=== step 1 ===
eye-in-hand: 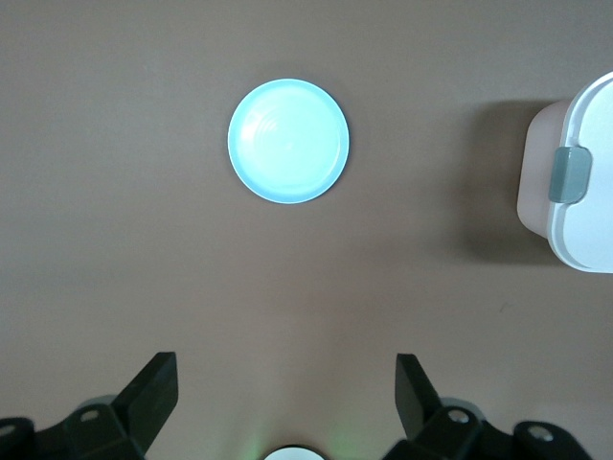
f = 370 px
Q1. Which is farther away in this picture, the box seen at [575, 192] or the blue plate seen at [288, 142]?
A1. the blue plate

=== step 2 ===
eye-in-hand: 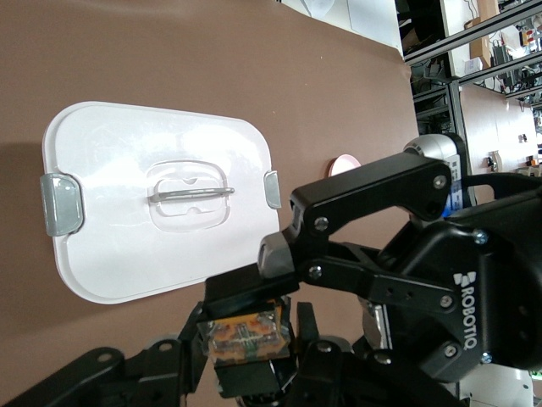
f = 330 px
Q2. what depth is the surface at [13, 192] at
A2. 0.442 meters

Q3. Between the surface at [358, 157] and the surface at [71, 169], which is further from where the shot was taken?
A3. the surface at [358, 157]

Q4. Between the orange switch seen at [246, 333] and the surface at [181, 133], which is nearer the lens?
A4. the orange switch seen at [246, 333]

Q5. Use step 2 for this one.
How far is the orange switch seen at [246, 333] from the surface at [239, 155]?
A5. 0.422 meters

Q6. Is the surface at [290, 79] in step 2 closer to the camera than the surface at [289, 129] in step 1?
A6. nope

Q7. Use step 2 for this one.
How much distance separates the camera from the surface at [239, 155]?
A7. 0.522 meters

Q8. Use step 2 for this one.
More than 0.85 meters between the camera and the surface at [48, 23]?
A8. nope

